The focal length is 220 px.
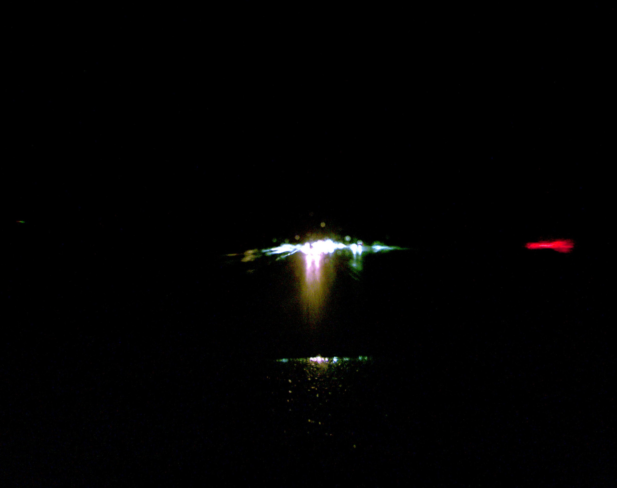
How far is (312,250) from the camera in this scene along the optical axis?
112 feet

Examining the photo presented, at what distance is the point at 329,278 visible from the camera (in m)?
10.4

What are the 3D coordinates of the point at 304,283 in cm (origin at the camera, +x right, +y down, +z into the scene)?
(-23, 159, 932)

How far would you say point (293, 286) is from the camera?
8.82m

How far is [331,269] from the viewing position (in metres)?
13.9

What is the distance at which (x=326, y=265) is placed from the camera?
55.5 feet

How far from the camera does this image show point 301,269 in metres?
14.6

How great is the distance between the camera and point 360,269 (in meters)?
13.3

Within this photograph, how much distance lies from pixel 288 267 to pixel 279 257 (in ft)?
50.7

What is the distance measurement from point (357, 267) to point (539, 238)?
26317 mm

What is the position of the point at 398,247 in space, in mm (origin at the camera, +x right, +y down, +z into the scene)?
(14958, 129, 36434)

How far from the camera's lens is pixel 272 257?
83.6 ft

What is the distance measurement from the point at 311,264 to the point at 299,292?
31.7 ft

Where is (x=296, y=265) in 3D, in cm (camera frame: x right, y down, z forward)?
(-110, 153, 1741)

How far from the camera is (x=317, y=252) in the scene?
3624 cm
